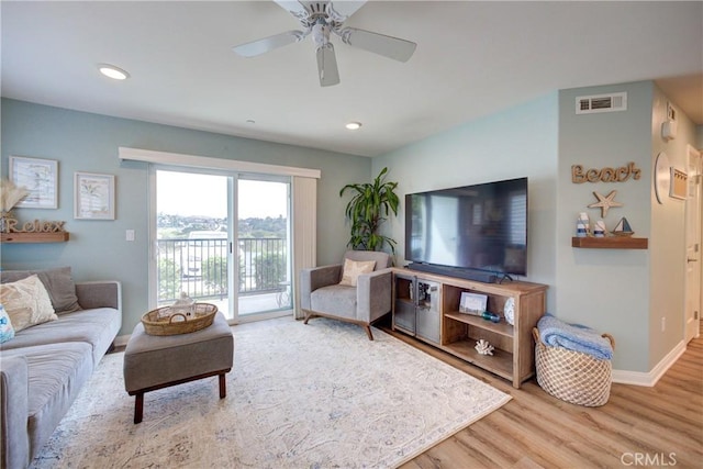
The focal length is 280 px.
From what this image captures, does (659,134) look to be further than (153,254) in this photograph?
No

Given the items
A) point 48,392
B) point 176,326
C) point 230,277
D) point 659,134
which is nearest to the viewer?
point 48,392

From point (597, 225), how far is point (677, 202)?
1.05m

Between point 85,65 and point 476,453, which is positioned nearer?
point 476,453

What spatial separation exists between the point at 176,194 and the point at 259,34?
2303 millimetres

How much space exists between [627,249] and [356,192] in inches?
124

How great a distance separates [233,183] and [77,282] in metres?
1.79

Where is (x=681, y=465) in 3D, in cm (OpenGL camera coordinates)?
(169, -118, -141)

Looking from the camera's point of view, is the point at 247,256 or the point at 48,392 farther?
the point at 247,256

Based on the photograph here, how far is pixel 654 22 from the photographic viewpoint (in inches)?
59.2

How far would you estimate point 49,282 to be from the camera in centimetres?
234

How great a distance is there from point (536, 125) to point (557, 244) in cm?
105

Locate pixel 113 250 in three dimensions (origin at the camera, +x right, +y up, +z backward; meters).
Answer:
(-2.47, -0.17, -2.87)

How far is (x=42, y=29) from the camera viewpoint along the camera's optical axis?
1566 mm

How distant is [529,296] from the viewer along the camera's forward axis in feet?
7.16

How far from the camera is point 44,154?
259 cm

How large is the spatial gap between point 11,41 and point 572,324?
170 inches

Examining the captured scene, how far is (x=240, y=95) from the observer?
238cm

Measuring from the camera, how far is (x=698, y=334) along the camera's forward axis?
3012 millimetres

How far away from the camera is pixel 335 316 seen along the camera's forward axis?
316cm

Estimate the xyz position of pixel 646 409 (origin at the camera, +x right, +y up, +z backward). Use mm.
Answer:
(1966, -1164, -1837)

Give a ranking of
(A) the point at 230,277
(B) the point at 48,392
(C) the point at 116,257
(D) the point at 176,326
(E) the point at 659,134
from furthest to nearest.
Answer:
(A) the point at 230,277
(C) the point at 116,257
(E) the point at 659,134
(D) the point at 176,326
(B) the point at 48,392

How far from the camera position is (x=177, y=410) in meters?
1.83
